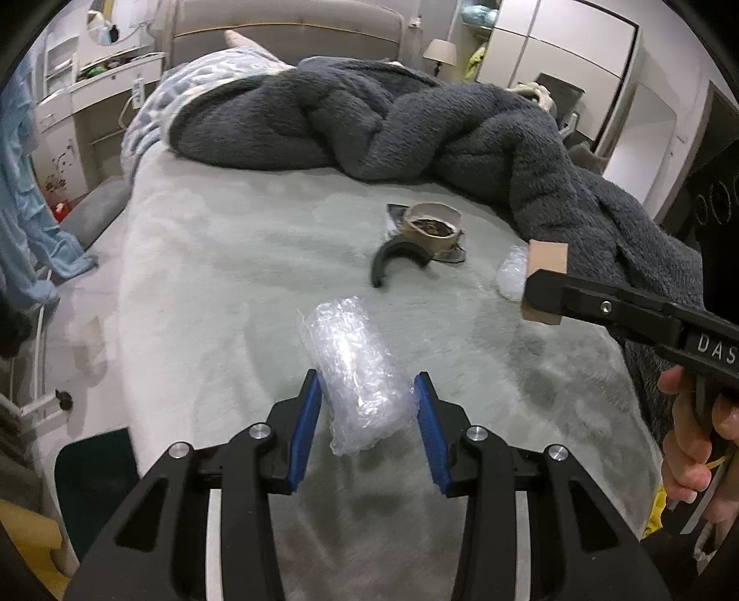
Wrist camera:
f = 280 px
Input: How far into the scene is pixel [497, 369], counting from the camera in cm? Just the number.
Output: 17.5
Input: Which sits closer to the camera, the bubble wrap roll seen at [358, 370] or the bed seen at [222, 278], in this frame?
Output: bubble wrap roll
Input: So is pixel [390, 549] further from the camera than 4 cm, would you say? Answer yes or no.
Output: yes
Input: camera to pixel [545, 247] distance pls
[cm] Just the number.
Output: 12.0
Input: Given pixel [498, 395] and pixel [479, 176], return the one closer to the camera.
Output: pixel [498, 395]
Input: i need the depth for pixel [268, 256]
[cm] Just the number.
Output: 20.6
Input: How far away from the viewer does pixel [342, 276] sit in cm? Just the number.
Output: 20.5
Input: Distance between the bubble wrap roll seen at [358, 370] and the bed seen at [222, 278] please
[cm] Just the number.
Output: 13.8
